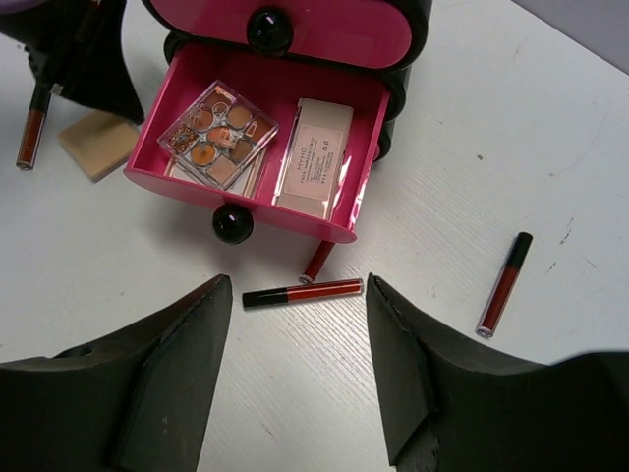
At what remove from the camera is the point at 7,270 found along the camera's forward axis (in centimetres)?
33.9

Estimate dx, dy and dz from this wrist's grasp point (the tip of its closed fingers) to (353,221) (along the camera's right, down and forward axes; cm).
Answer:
(3.3, -3.1, 12.0)

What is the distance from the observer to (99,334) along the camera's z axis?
321mm

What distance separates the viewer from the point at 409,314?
104 mm

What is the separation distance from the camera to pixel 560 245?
1.176ft

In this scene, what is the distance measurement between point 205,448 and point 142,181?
0.208 metres

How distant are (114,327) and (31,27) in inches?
9.46

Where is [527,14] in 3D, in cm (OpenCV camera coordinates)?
(26.3, -28.2, 47.1)

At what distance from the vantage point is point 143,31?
448mm

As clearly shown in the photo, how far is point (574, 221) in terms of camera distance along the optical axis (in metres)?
0.368

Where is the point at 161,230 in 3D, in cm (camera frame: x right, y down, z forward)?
(-14.2, -1.1, 35.7)

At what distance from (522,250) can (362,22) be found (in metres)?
0.239

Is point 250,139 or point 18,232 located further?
point 18,232

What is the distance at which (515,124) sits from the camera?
0.409m

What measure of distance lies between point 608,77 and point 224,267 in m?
0.476

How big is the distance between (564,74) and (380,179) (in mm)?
263

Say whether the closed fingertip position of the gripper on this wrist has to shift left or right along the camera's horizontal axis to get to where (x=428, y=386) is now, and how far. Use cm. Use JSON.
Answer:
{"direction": "right", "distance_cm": 2.8}

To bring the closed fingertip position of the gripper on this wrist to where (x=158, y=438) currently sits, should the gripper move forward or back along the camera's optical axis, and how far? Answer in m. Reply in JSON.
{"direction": "back", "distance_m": 0.068}

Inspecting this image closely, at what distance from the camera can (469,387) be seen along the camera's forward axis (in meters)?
0.054

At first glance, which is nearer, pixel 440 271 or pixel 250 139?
pixel 250 139

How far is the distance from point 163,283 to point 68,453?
0.975 ft

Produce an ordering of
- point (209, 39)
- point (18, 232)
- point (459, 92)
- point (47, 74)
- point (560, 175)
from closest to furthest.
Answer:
1. point (209, 39)
2. point (47, 74)
3. point (18, 232)
4. point (560, 175)
5. point (459, 92)

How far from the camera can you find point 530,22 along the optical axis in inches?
18.35

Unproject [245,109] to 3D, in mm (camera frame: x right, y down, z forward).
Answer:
(-56, -106, 307)

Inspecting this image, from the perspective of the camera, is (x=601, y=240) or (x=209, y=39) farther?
(x=601, y=240)

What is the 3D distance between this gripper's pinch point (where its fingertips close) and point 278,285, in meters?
0.193

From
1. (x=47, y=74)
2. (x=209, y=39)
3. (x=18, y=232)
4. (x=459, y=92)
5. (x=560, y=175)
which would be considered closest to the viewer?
(x=209, y=39)
